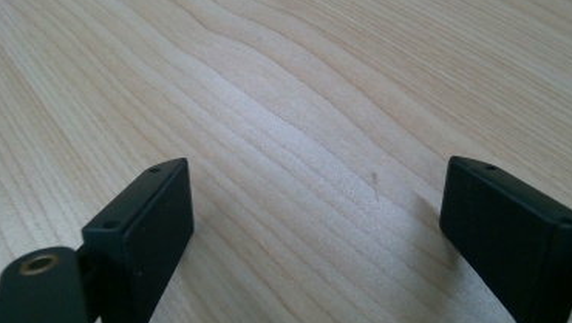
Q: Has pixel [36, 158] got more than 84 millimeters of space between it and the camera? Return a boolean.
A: True
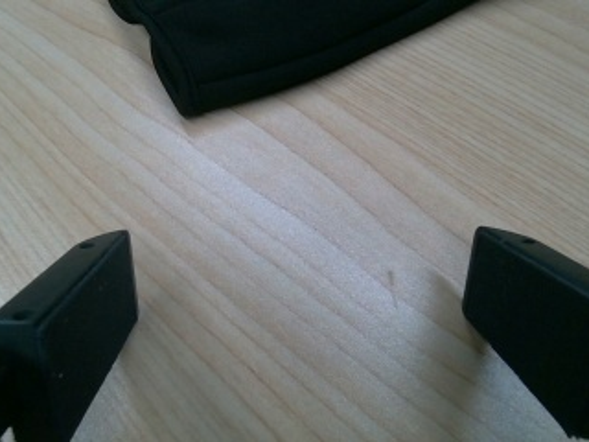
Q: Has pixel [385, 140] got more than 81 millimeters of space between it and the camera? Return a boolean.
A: True
